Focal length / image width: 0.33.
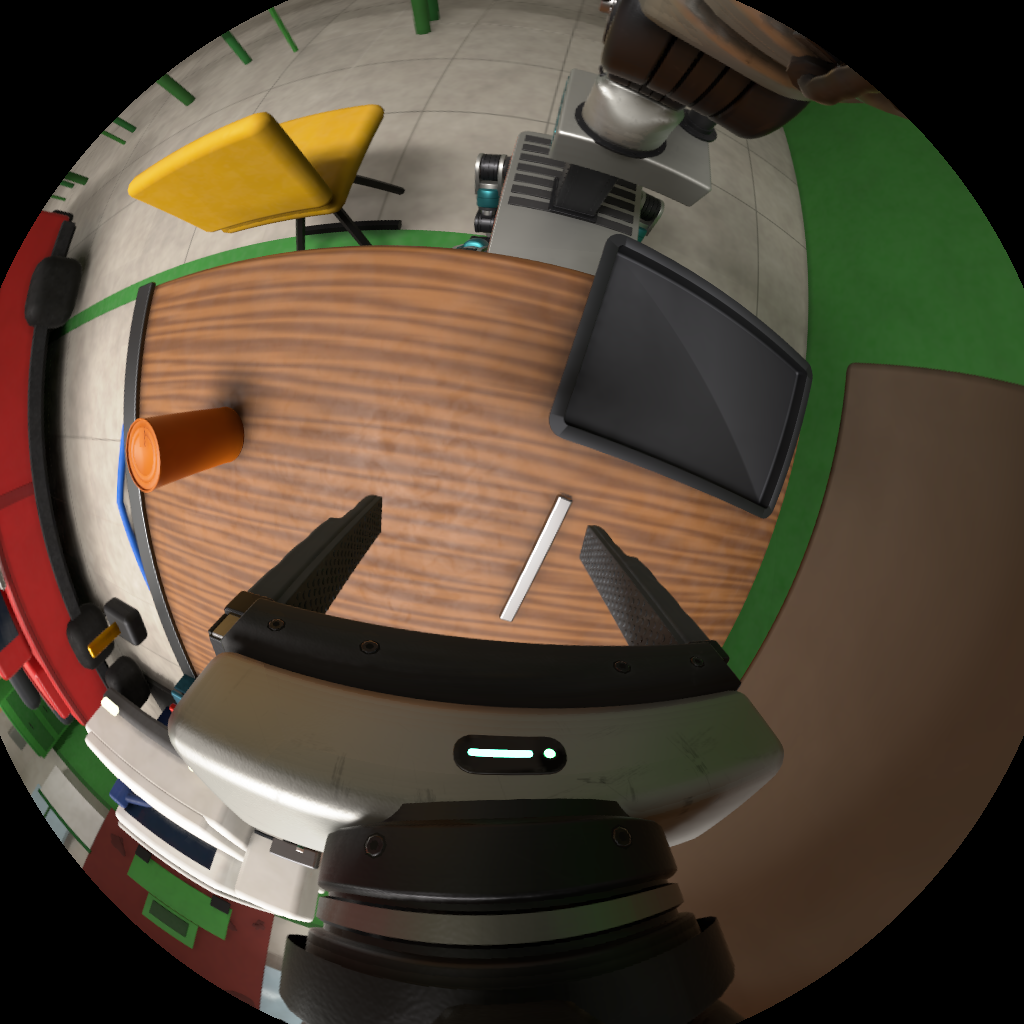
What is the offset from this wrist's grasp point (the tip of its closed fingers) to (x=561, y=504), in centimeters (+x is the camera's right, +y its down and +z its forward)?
(8.6, -2.1, 25.7)

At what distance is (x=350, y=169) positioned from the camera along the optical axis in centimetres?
46.4

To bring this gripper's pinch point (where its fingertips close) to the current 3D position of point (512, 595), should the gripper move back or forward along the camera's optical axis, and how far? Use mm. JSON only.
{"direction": "forward", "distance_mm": 297}

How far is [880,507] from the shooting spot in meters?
0.287

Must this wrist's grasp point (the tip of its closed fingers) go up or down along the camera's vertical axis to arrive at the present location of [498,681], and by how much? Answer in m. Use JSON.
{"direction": "down", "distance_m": 0.025}

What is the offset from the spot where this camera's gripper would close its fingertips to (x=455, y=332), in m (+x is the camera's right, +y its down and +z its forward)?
(-0.056, -0.243, 0.183)

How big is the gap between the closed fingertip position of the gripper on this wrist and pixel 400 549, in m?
0.312

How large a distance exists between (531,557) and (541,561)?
0.054 ft

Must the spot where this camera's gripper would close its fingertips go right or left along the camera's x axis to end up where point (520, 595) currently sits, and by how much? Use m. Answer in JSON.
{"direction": "right", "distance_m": 0.030}

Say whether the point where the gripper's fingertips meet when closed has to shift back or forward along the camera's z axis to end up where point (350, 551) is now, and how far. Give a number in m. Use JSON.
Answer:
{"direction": "back", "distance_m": 0.063}

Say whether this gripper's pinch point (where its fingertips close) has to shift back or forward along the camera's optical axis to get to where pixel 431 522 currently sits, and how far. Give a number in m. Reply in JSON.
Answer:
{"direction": "forward", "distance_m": 0.262}

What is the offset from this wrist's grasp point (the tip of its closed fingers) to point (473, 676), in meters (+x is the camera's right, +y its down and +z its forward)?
(0.009, 0.024, -0.144)

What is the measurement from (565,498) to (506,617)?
0.690ft

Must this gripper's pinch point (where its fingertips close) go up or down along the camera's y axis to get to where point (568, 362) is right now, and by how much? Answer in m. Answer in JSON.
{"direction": "up", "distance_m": 0.196}

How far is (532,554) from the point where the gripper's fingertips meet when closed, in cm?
28.6

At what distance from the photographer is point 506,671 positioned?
0.219ft

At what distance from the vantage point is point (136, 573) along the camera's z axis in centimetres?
129.1

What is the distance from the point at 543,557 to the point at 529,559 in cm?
2.1

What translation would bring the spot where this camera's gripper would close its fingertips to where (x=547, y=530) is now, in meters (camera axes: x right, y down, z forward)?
(0.068, 0.016, 0.267)

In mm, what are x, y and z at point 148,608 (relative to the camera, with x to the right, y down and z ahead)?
(-2735, 726, 1382)
